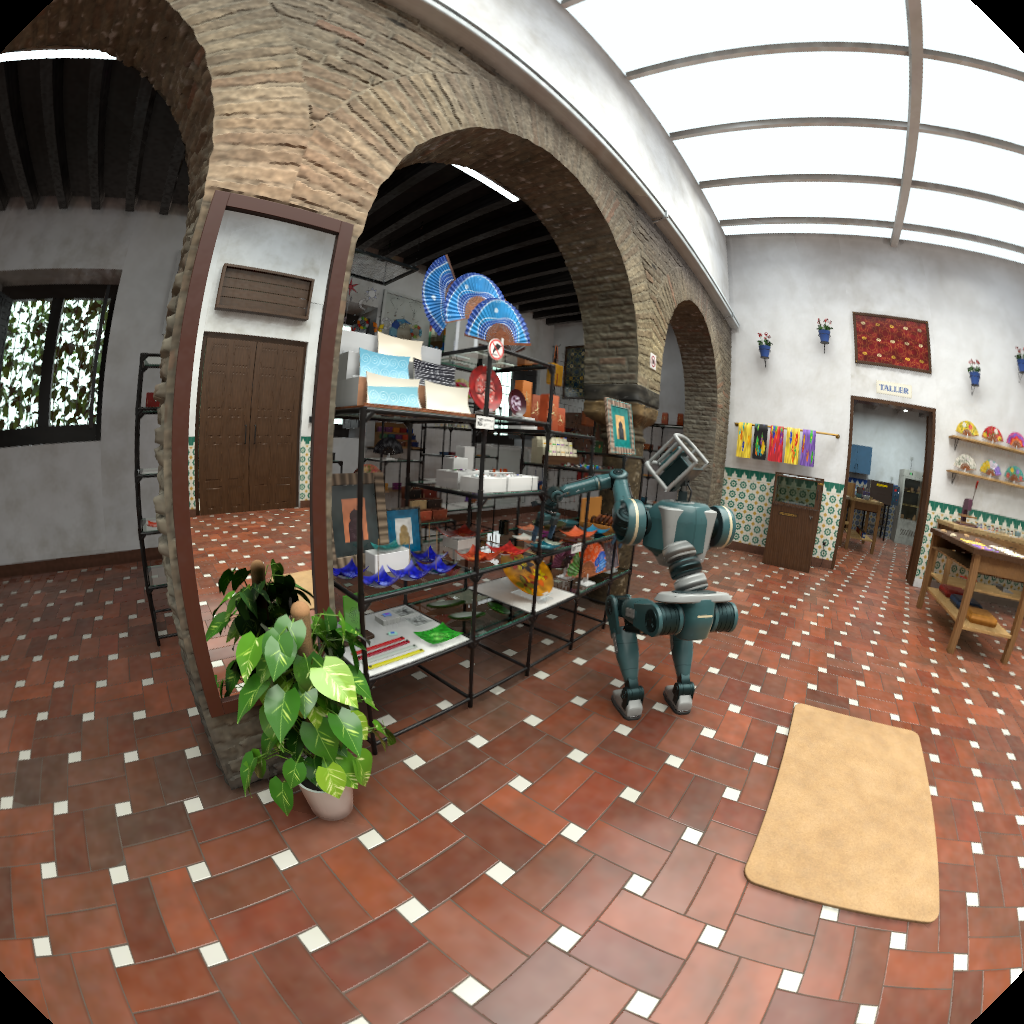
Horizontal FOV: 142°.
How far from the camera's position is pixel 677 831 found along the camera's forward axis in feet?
3.03

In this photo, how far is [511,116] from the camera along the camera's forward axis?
1260 millimetres

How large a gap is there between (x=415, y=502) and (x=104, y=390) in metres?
2.93

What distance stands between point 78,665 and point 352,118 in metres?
2.57

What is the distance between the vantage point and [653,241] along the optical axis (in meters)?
2.46

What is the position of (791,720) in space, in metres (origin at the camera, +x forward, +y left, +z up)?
(1.399, -1.254, -0.936)

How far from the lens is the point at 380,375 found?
1.14 meters

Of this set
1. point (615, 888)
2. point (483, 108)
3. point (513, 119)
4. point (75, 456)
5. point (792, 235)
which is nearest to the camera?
point (615, 888)

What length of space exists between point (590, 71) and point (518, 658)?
12.534 feet

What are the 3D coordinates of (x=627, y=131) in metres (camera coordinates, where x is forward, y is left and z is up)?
(2.071, -0.858, 2.826)

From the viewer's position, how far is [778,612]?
2.72 m

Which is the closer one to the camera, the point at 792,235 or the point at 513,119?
the point at 513,119

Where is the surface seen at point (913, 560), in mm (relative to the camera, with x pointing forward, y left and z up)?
(3339, -4896, -591)

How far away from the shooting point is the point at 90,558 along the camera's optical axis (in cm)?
217.2

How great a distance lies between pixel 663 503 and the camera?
151.0 centimetres

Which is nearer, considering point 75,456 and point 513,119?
point 513,119

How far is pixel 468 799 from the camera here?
1.07 meters

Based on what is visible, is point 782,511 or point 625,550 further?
point 782,511

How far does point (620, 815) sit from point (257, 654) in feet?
3.70

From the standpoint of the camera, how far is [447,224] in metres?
3.10

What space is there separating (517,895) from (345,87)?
238.3 centimetres

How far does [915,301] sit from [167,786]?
23.790 feet

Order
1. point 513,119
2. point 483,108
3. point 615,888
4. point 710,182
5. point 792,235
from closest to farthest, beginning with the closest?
point 615,888
point 483,108
point 513,119
point 710,182
point 792,235
